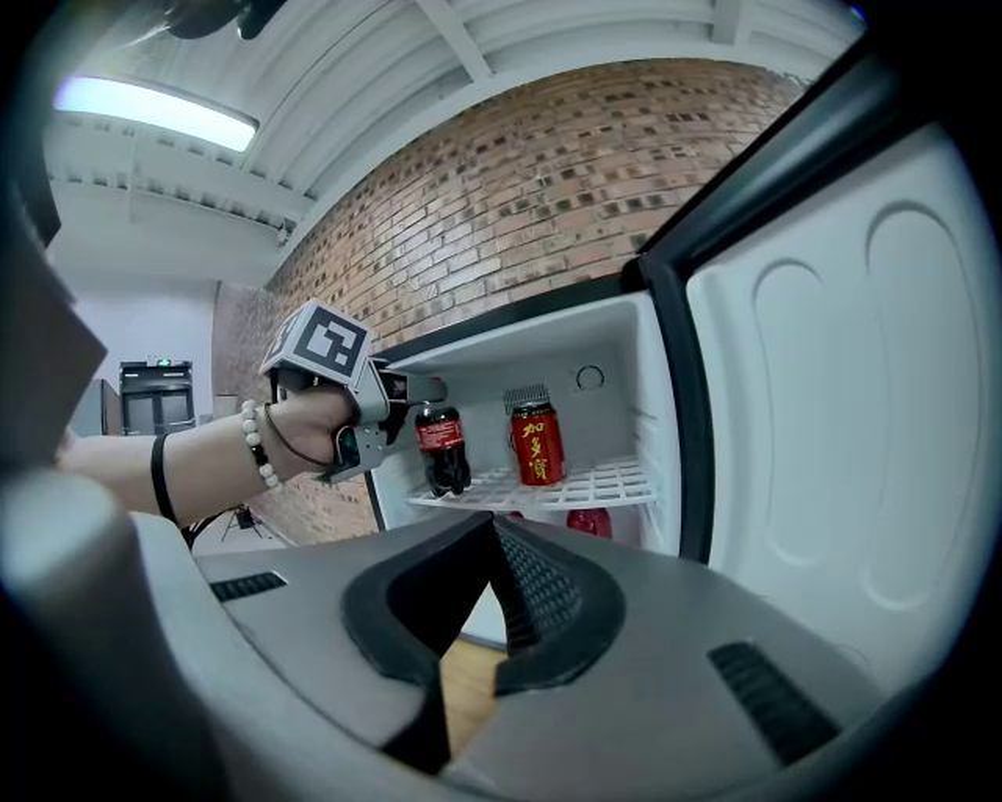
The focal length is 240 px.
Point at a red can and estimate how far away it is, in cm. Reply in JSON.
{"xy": [539, 444], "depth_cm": 29.7}
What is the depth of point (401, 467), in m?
0.357
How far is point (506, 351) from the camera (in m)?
0.308
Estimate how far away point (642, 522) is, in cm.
30.0
